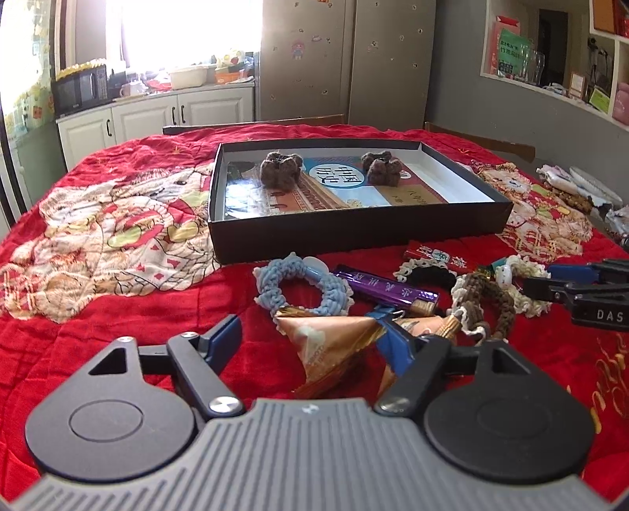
Between the surface at 485,317 and the gold-brown foil snack packet seen at 334,346, the one closer to the camera is the gold-brown foil snack packet seen at 334,346.
In this image, the depth of the red quilted cloth seen at 72,344 is roughly 14.9 cm.
The distance from the camera to the surface at 465,47 is 106.8 cm.
Out of the surface at 346,29 and the surface at 282,306, the one further from the camera is the surface at 346,29.
